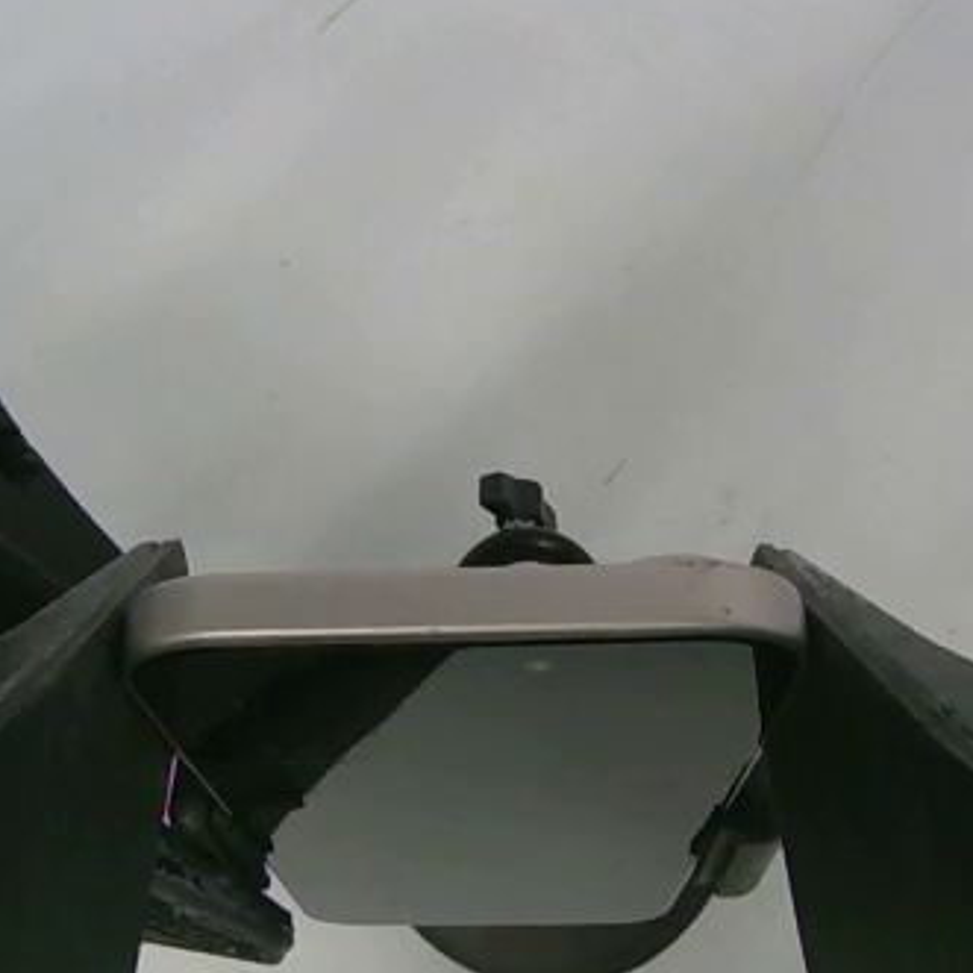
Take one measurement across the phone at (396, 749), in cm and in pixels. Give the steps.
True size ≈ 6.9 cm
Opposite edges: (178, 757), (759, 737)
Apparent size = √((759 − 178)² + (757 − 737)²) = 581 px
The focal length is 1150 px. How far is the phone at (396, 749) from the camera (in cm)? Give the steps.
Distance from the camera = focal length × true size ÷ apparent size = 1150 × 6.9 ÷ 581 = 13.7 cm
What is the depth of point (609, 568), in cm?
11.7
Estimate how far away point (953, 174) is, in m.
0.421
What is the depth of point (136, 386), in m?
0.429
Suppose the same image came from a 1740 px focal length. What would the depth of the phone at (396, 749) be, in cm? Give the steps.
Distance from the camera = focal length × true size ÷ apparent size = 1740 × 6.9 ÷ 581 = 20.7 cm
